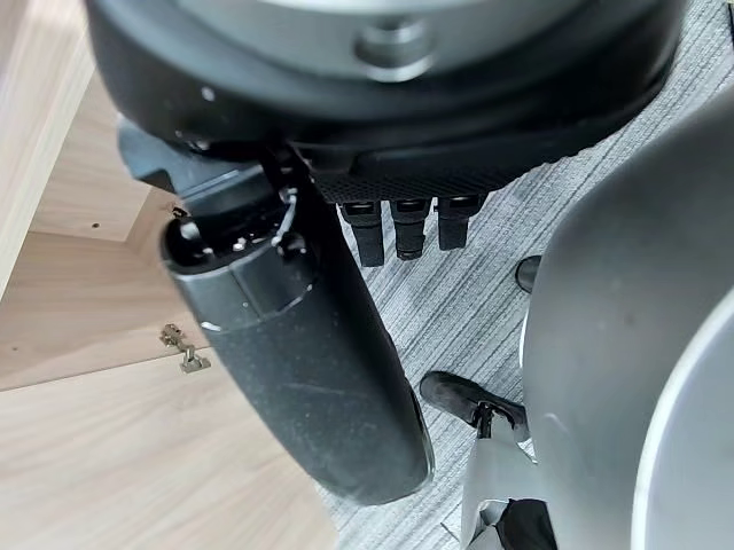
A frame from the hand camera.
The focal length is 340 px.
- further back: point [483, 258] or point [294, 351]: Point [483, 258]
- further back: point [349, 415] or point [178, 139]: Point [349, 415]
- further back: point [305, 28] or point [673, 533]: Point [673, 533]
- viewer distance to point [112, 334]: 18.2 inches
